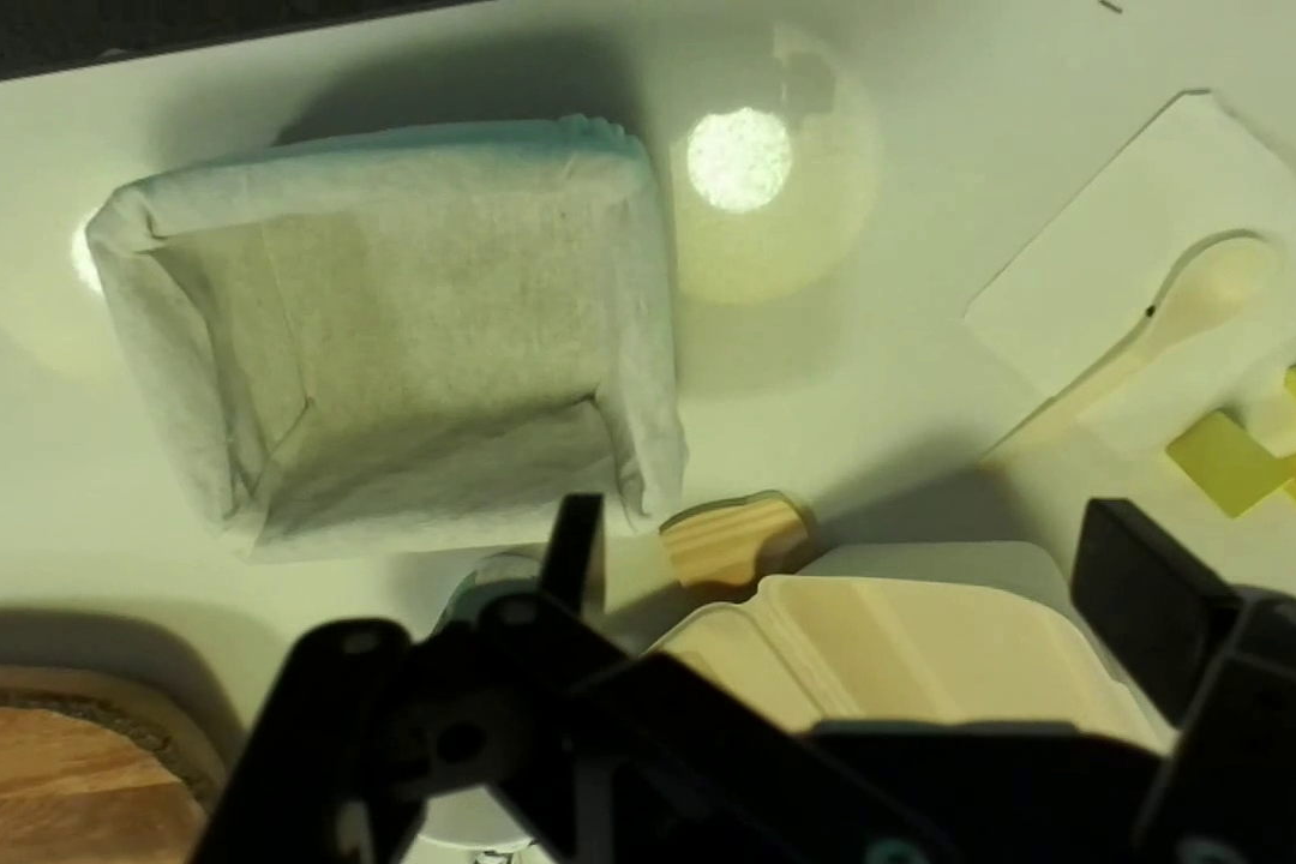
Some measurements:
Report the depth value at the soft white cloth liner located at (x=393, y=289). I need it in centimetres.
About 33.4 centimeters.
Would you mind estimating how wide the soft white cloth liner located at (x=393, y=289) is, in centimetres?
About 15.9 centimeters.
